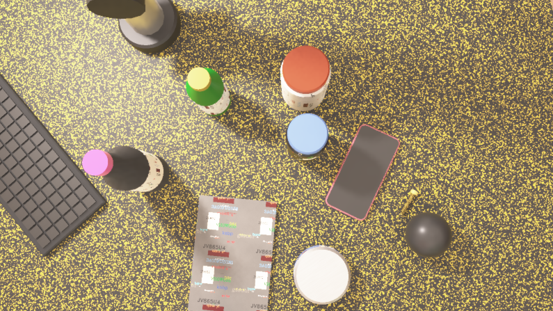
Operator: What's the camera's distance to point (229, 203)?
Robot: 0.777 meters
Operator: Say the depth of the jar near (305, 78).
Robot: 0.666 meters
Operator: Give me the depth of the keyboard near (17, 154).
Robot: 0.787 meters
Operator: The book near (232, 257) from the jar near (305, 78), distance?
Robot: 0.301 meters
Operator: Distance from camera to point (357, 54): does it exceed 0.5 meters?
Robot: Yes
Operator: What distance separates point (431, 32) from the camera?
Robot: 0.803 meters
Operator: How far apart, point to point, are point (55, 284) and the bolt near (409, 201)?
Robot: 0.574 meters
